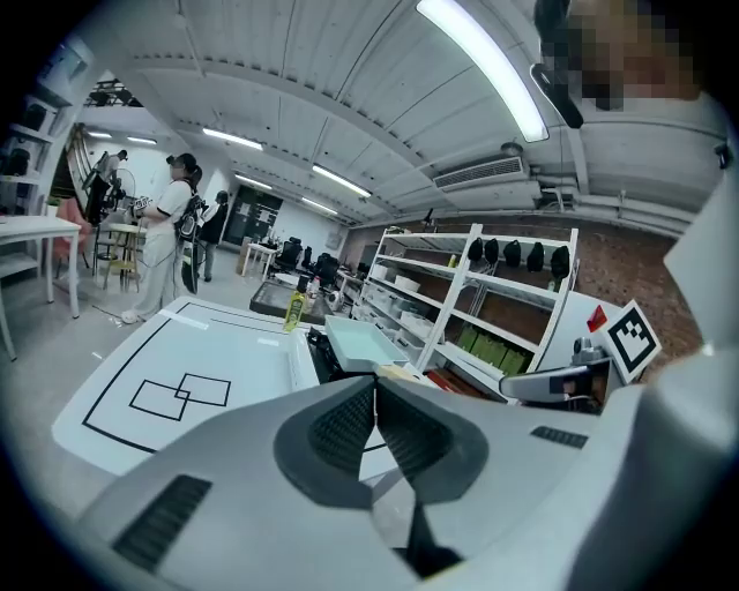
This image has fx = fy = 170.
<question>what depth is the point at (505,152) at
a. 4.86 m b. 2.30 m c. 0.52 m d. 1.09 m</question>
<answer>d. 1.09 m</answer>
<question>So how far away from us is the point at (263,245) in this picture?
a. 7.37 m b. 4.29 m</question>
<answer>b. 4.29 m</answer>
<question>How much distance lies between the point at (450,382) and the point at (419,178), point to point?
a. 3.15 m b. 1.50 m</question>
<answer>a. 3.15 m</answer>
